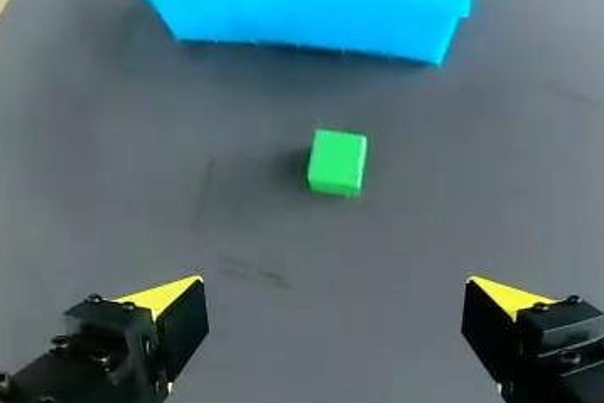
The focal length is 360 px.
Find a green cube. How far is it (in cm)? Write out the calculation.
Position in the image: (334, 164)
Edge pixels: (307, 159), (364, 167)
Size in the image = √((364 − 307)² + (167 − 159)²) = 58 px
Real size ≈ 3.2 cm
Depth = focal length × real size ÷ size in the image = 360 × 3.2 ÷ 58 = 19.9 cm
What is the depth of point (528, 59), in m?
0.25
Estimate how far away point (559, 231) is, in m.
0.21
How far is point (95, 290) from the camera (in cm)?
20.3
